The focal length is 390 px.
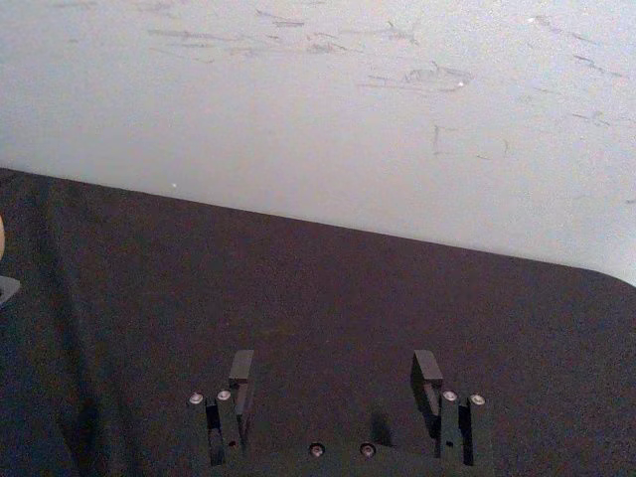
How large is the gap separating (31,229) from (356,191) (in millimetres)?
292

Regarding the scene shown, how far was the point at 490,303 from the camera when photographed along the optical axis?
1.061 feet

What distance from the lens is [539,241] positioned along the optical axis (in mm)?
383

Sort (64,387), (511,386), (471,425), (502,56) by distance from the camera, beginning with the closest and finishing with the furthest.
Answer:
(471,425), (64,387), (511,386), (502,56)

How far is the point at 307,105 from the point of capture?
1.139 ft

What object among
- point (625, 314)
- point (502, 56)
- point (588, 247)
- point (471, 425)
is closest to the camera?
point (471, 425)

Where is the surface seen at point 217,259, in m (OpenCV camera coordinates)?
(-0.083, 0.018, 0.330)

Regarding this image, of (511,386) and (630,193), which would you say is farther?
(630,193)

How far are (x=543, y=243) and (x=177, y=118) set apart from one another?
1.233 ft

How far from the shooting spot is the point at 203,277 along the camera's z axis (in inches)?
12.27

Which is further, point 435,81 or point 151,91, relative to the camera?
point 151,91

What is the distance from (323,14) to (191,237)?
0.710 ft

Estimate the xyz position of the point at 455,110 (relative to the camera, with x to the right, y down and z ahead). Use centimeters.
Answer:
(11.9, -10.9, 33.1)

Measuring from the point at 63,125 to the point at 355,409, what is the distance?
0.39m

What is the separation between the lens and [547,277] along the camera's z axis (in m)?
0.35

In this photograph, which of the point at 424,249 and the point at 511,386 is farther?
the point at 424,249

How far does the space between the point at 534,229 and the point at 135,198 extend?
0.40 m

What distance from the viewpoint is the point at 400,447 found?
0.742 feet

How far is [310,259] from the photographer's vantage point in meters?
0.34

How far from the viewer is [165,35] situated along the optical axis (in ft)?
1.09

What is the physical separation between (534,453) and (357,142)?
0.27m

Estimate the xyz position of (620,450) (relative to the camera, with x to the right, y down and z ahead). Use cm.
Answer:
(18.9, 13.1, 24.1)

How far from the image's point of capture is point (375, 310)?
0.997ft
